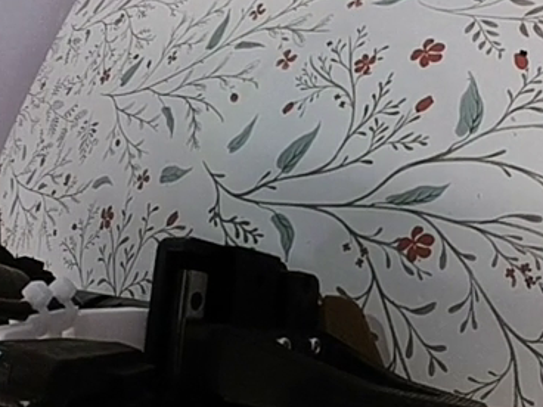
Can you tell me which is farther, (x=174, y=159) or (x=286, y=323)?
(x=174, y=159)

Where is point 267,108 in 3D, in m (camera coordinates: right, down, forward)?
(-0.003, -0.055, 0.289)

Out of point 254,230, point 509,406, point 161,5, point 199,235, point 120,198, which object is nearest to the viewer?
point 509,406

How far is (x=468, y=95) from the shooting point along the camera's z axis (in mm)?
208

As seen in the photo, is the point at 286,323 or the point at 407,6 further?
the point at 407,6

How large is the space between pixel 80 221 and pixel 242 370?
0.977 feet

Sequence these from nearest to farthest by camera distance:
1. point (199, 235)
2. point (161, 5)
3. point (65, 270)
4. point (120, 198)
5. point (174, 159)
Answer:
1. point (199, 235)
2. point (174, 159)
3. point (120, 198)
4. point (65, 270)
5. point (161, 5)

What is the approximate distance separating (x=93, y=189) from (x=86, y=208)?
0.65 inches

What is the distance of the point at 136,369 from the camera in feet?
0.367

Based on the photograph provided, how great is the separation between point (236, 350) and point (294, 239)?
0.112 metres

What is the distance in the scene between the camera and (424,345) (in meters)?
0.185

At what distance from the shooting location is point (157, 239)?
1.036 feet

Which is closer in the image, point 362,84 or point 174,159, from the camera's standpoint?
point 362,84

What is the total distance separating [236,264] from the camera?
0.173m

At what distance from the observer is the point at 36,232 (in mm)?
448

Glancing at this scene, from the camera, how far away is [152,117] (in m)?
0.370

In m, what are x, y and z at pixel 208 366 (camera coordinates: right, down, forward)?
(-0.019, 0.046, 0.139)

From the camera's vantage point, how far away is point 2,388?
7.2 centimetres

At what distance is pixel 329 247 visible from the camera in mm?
229

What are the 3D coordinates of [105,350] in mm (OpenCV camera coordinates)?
(-37, 32, 104)

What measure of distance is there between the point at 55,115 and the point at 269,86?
1.054 feet

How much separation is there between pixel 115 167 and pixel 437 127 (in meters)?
0.258

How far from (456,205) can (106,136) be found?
310mm
